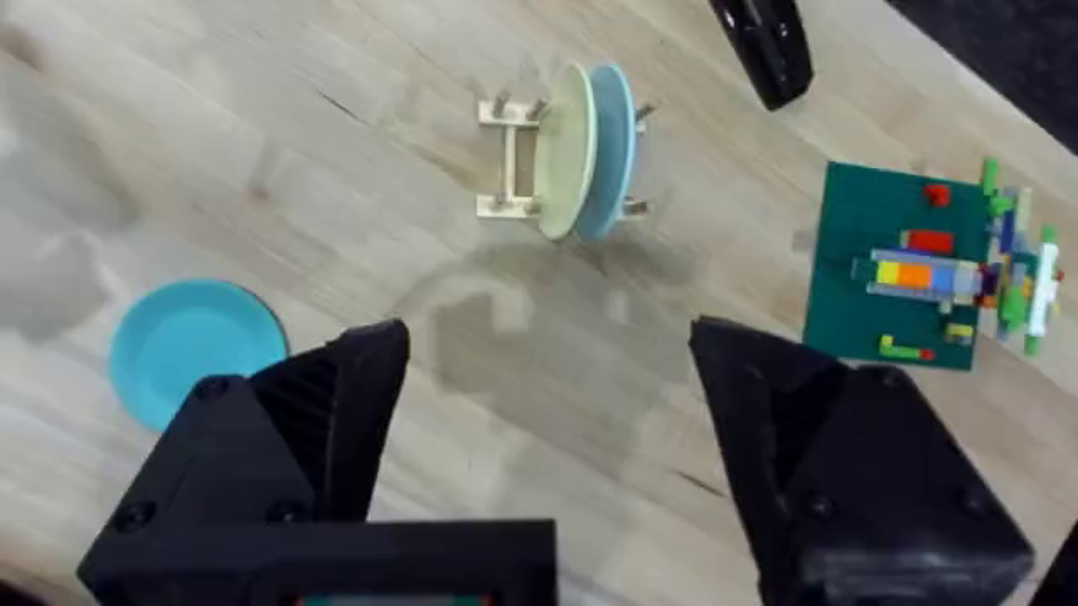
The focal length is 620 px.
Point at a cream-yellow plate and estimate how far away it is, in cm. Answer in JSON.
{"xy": [566, 127], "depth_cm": 41.3}
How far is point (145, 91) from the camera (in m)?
0.423
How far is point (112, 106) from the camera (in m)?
0.420
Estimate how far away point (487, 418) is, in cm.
47.6
